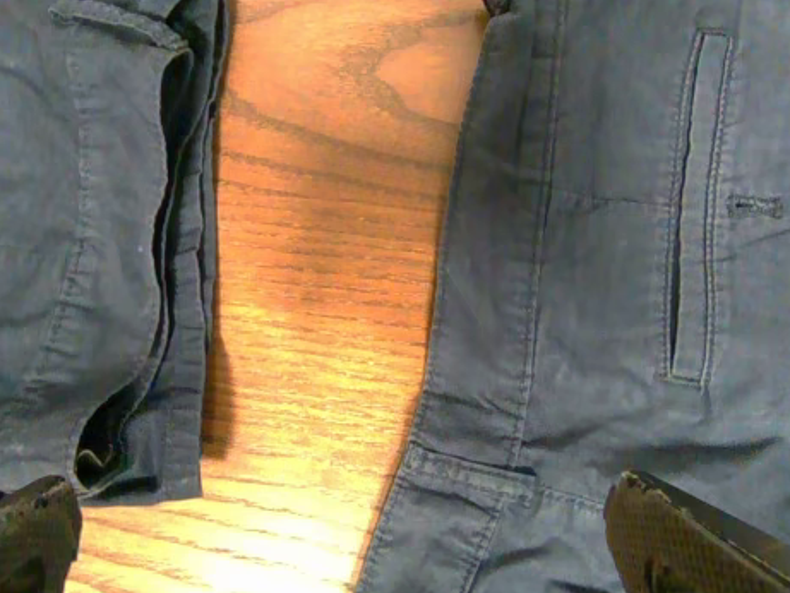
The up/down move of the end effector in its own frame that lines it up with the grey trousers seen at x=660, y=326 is 33 mm down.
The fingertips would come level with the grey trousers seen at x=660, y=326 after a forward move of 127 mm.
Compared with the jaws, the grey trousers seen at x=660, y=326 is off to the right.
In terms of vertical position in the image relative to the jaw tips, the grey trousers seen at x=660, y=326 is further up.
